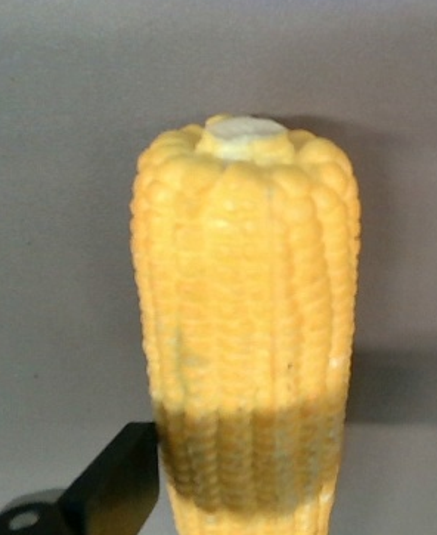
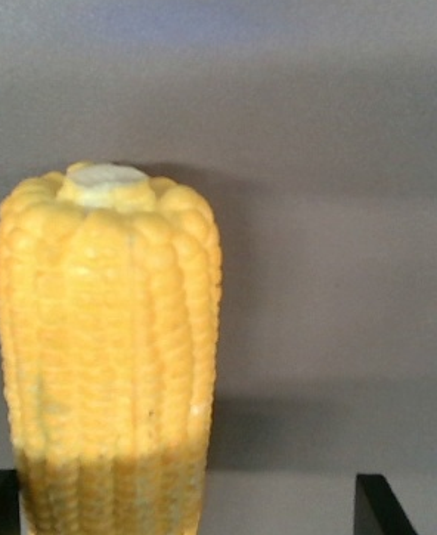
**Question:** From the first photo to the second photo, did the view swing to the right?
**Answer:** Yes.

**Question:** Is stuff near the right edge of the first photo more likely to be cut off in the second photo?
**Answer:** No.

